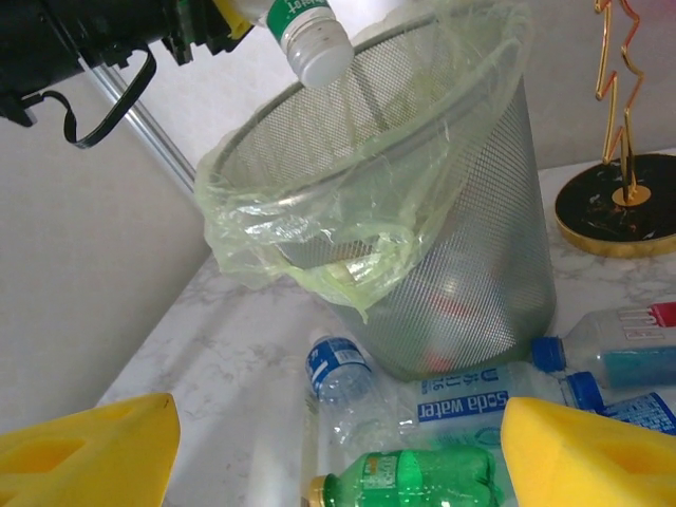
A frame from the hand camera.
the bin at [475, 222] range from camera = 27.7 centimetres
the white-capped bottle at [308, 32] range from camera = 25.4 centimetres
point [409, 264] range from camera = 26.9 centimetres
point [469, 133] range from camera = 22.9 centimetres
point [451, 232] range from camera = 27.2 centimetres
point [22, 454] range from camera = 6.8 centimetres
